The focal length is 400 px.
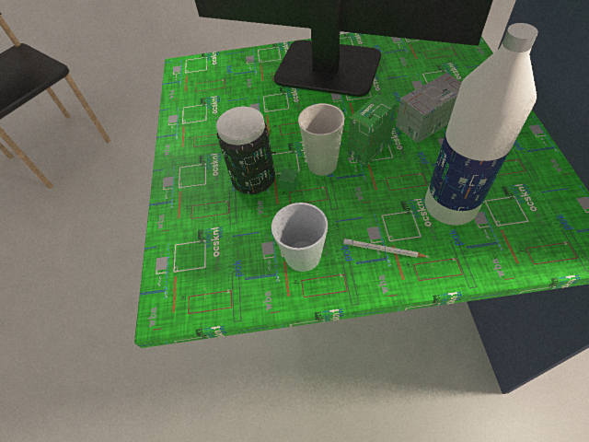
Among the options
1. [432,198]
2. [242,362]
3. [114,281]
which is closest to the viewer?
[432,198]

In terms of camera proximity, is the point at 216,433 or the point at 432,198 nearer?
the point at 432,198

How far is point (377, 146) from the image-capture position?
740 mm

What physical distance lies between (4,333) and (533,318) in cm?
191.6

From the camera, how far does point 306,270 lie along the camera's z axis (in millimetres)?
631

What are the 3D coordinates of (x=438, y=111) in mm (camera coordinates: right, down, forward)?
(264, -200, 734)

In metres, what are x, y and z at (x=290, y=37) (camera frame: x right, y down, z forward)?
(-0.027, -1.214, 2.653)

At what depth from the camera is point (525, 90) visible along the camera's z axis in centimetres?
46.0

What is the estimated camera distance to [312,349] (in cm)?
149.5

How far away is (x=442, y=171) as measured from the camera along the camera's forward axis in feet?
1.954

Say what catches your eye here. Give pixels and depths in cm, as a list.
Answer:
- pencil [383, 248]: 63.8 cm
- monitor [352, 18]: 80.6 cm
- cup [300, 233]: 64.8 cm

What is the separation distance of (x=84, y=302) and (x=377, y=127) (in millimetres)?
1505

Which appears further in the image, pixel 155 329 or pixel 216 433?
pixel 216 433

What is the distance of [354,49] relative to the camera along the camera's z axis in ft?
3.081

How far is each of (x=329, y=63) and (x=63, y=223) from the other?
1621mm

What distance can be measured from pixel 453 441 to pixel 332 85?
117.3cm

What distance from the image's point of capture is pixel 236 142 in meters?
0.622

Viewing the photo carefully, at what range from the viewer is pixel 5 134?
5.770 feet
